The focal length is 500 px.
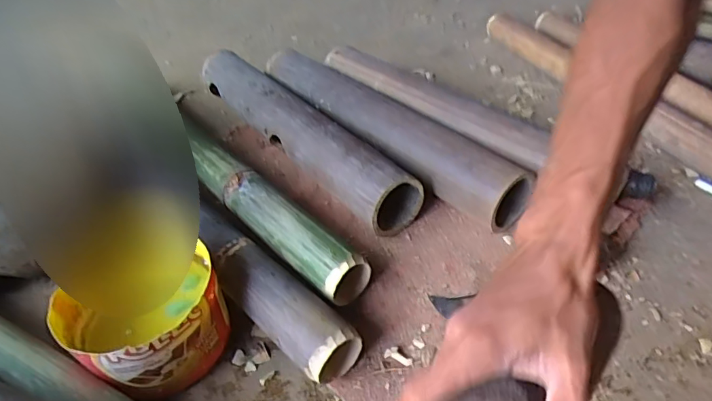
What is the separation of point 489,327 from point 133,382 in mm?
366

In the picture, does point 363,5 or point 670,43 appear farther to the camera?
point 363,5

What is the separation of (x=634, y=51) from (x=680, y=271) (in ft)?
1.209

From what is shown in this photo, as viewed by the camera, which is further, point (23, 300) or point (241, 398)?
point (23, 300)

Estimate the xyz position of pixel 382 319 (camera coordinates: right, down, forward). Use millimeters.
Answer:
(29, 130, 547)

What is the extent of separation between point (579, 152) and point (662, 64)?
72 millimetres

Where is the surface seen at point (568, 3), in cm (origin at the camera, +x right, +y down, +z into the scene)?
(43.9, -40.7, 103.0)

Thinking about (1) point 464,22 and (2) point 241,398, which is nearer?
(2) point 241,398

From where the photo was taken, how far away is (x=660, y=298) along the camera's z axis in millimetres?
542

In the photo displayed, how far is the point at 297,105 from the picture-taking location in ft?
2.402

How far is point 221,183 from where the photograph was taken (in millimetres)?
659

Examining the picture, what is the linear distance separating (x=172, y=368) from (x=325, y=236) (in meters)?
0.200

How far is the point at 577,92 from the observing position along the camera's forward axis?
0.313 meters

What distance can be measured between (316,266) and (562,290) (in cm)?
31.3

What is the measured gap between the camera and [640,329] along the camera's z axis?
52.2cm

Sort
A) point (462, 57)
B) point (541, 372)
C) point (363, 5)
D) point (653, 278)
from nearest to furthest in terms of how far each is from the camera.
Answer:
point (541, 372) → point (653, 278) → point (462, 57) → point (363, 5)

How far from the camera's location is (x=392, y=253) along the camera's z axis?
608 mm

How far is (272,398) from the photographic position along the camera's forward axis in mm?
504

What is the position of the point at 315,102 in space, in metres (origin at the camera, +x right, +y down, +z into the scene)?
(-0.063, -0.153, 0.780)

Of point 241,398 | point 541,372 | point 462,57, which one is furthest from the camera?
point 462,57

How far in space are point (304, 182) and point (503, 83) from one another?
0.411 m

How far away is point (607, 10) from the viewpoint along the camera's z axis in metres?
0.308

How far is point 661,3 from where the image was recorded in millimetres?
293
